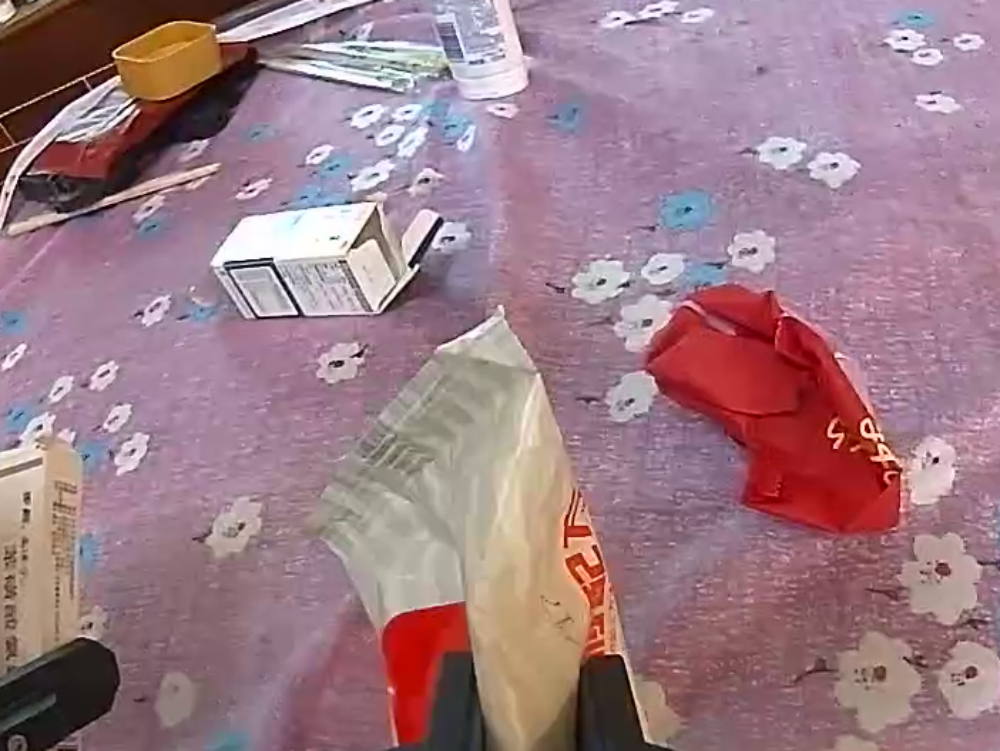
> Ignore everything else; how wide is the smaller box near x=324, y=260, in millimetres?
Roughly 46 millimetres
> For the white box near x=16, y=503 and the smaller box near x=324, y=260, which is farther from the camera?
The smaller box
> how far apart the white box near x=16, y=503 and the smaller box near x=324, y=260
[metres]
Roughly 0.185 metres
